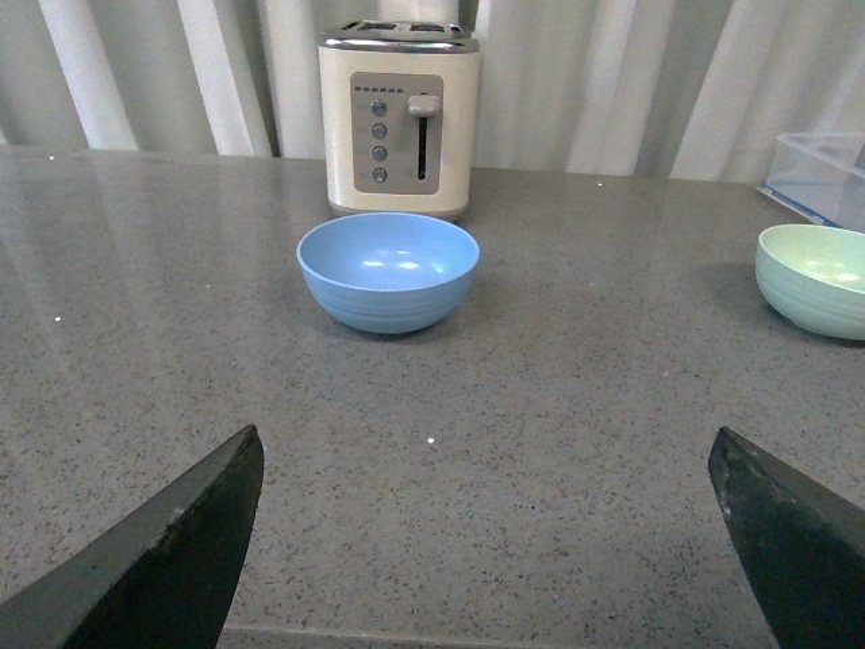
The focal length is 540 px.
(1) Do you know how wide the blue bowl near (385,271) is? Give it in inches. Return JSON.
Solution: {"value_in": 4.8}
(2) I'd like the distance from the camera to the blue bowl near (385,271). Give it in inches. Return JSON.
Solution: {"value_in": 18.7}
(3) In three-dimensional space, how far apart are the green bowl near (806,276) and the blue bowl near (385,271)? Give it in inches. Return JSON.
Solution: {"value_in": 13.0}
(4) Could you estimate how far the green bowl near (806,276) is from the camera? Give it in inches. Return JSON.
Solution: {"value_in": 15.9}
